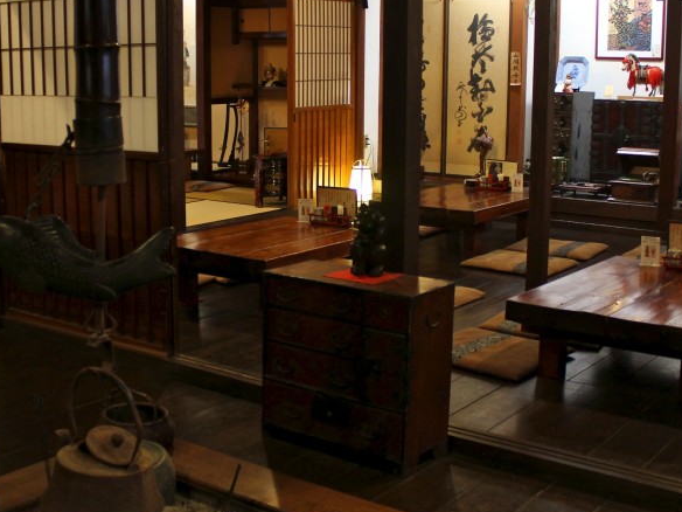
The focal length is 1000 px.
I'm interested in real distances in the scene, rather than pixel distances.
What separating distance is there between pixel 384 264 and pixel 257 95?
8245 millimetres

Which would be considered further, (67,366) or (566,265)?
(566,265)

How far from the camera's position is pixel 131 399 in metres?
2.58

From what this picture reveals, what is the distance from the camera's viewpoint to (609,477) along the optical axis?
4.04m

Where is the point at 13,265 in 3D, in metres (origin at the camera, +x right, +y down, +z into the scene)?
(-0.98, 0.03, 2.95)

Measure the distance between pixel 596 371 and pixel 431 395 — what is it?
1.69 metres

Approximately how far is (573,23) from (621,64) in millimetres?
684

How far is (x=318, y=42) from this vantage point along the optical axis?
9.56 m

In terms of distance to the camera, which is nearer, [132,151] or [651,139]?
[132,151]

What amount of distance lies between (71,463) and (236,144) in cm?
986

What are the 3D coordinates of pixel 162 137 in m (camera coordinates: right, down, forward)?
(-0.96, -0.64, 5.34)

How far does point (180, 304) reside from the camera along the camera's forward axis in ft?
20.9

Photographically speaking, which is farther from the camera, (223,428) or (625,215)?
(625,215)

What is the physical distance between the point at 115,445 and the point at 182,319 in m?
3.61

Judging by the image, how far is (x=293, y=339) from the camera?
4.34 m

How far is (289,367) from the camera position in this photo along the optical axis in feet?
14.4

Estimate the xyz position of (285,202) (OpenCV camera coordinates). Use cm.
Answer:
(-56, -53, 997)

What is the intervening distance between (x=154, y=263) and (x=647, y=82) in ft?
27.4

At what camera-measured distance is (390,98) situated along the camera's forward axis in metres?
4.35

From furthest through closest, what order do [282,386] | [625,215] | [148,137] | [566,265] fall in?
1. [625,215]
2. [566,265]
3. [148,137]
4. [282,386]

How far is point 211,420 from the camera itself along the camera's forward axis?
4.74 m

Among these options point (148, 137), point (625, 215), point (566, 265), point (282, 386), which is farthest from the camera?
point (625, 215)

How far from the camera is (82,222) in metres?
5.99
